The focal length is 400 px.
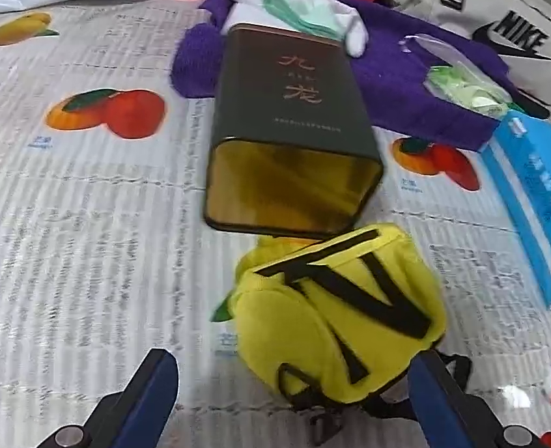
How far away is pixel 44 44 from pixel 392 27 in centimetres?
37.9

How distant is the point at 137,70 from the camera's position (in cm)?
28.4

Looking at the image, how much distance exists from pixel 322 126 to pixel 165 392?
130mm

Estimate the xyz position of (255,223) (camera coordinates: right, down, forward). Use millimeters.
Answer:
(-10, -1, 207)

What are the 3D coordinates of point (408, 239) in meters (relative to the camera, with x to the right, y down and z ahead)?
(0.066, 0.007, 0.192)

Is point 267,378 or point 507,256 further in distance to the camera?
point 507,256

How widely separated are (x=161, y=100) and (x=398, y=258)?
0.627 ft

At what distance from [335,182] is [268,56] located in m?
0.084

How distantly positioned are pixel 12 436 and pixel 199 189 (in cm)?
16.0

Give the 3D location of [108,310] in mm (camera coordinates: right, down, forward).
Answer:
(-75, 38, 166)

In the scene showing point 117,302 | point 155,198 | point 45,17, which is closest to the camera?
point 117,302

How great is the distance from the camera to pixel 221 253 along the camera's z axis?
200 millimetres

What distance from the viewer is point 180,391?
152 millimetres

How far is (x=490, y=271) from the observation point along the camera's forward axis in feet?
0.777

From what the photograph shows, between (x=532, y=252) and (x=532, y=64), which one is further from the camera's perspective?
(x=532, y=64)

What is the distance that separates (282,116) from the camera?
0.177 m

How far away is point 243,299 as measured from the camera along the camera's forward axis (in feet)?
0.510

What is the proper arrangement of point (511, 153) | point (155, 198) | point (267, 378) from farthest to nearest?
1. point (511, 153)
2. point (155, 198)
3. point (267, 378)

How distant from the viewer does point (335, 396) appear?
13.8 cm

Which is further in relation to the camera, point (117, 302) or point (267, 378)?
point (117, 302)

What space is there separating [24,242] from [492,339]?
0.859 ft

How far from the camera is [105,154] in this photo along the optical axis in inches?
8.81

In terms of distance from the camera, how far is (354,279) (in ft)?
0.587
